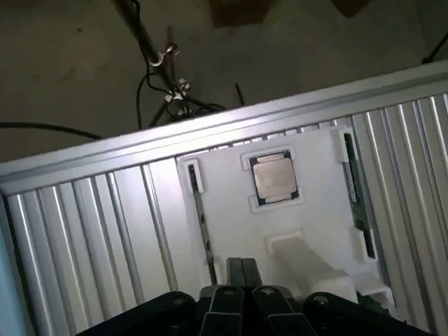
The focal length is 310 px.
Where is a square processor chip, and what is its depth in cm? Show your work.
Location: (272, 169)
Edges: (269, 154), (278, 201)
Size in the image = √((278 - 269)² + (201 - 154)²) = 48 px
True size ≈ 5.2 cm
Depth = focal length × true size / size in the image = 310 × 5.2 / 48 = 33.6 cm
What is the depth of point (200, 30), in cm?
121.7
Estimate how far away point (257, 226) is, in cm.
33.6
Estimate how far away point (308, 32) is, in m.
1.227
